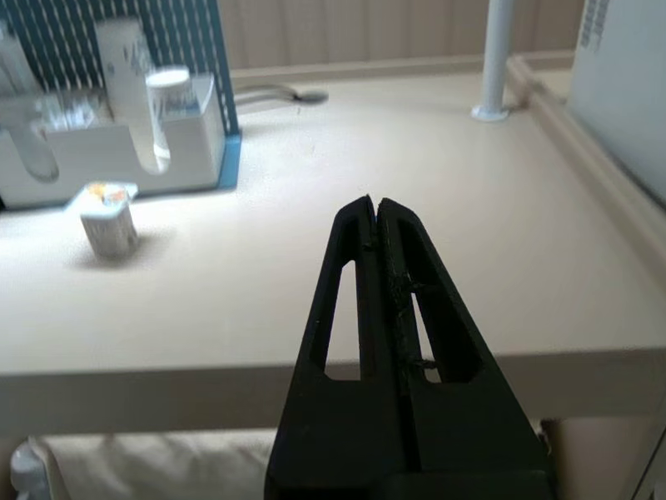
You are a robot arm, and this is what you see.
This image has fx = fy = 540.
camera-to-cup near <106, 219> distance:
558 millimeters.
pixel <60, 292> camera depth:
552 millimeters.
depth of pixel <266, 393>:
475 millimeters.
